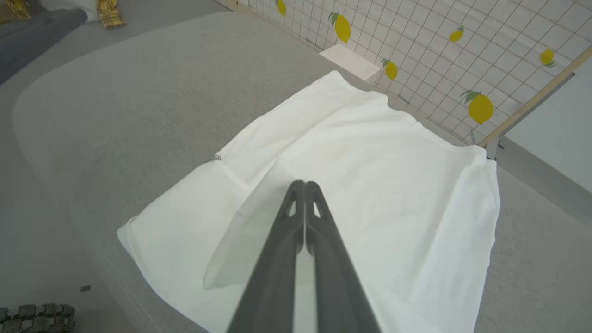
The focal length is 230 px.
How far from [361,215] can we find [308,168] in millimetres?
89

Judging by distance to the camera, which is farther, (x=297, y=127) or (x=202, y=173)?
(x=297, y=127)

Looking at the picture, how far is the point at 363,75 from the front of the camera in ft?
2.82

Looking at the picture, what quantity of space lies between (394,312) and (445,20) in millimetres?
826

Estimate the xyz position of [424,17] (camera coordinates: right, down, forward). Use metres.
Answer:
(0.408, -0.477, 0.707)

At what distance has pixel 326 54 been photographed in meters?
0.91

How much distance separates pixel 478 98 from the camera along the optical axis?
733mm

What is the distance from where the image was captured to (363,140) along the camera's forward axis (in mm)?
344

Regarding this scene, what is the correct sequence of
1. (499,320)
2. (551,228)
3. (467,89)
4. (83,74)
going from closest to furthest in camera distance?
(499,320), (551,228), (83,74), (467,89)

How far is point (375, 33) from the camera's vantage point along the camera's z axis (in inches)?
32.87

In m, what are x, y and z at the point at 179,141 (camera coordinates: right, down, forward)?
(-0.159, -0.035, 0.308)

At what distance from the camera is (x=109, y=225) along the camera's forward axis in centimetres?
25.9

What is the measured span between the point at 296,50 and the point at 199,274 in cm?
44.3

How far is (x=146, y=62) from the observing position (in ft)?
1.30

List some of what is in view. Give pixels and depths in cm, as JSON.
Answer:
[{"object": "garment", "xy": [393, 185], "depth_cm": 30.6}]

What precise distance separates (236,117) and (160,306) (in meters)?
0.25

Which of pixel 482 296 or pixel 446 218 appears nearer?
pixel 482 296

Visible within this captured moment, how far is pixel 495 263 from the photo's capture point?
0.27 metres
